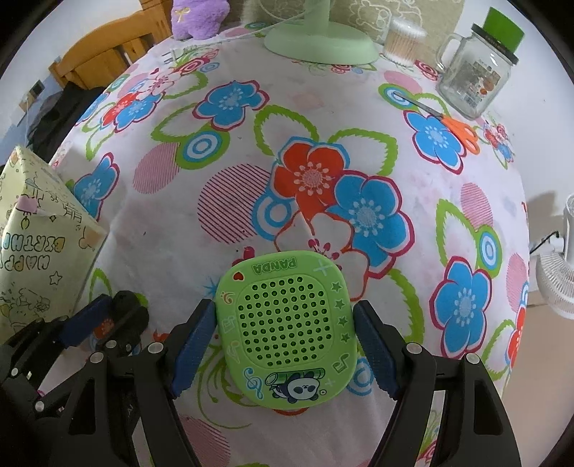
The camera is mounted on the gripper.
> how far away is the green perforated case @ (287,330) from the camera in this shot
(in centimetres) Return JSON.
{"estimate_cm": 11}
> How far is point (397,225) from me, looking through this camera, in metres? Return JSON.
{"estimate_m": 0.15}
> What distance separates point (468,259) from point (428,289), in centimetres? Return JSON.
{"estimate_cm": 6}
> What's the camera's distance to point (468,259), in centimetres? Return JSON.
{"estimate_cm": 14}
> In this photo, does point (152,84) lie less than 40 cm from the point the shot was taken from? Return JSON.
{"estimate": true}
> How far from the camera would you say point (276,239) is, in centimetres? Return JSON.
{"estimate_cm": 15}
